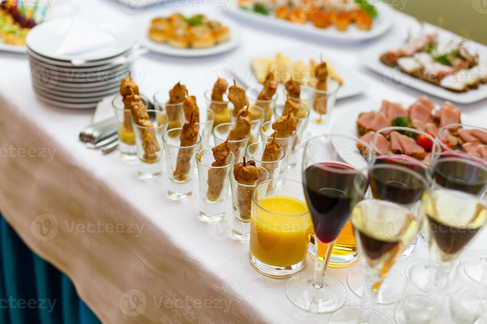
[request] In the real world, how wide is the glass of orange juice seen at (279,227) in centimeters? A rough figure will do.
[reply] Approx. 6cm
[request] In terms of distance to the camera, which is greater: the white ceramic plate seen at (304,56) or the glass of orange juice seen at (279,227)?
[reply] The white ceramic plate
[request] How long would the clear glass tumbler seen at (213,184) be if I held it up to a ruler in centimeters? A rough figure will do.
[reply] Approx. 8cm
